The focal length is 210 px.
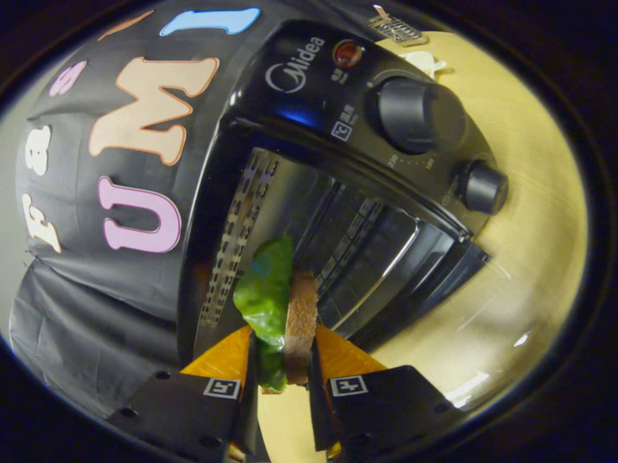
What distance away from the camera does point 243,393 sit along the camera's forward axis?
5.5 centimetres

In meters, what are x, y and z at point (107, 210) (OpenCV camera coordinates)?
(-0.630, -0.088, 0.434)

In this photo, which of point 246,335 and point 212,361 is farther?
point 246,335

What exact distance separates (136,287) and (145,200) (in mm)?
453

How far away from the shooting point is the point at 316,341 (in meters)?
0.102

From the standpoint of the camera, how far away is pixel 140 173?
1.372 feet

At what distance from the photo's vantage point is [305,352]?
0.095m

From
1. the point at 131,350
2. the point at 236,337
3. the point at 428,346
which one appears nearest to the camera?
the point at 236,337

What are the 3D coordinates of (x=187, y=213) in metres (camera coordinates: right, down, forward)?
(-0.351, -0.063, 0.541)

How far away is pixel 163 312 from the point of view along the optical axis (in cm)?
69.5

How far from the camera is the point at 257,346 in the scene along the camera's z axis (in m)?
0.100

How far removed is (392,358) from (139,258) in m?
0.797

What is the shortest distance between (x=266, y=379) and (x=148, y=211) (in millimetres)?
627

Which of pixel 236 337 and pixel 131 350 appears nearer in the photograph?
pixel 236 337

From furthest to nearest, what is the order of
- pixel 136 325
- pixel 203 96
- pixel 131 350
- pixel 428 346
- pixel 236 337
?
pixel 136 325 → pixel 131 350 → pixel 203 96 → pixel 428 346 → pixel 236 337

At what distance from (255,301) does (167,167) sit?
0.531 m

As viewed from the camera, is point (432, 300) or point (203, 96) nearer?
point (432, 300)

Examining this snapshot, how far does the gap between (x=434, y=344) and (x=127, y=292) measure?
1.010 meters

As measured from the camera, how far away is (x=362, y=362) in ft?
0.265

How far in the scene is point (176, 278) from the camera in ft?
2.127

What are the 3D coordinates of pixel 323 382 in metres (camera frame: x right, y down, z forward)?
(0.008, 0.070, 0.064)

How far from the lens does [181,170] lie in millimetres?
460

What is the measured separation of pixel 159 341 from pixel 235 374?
0.910m
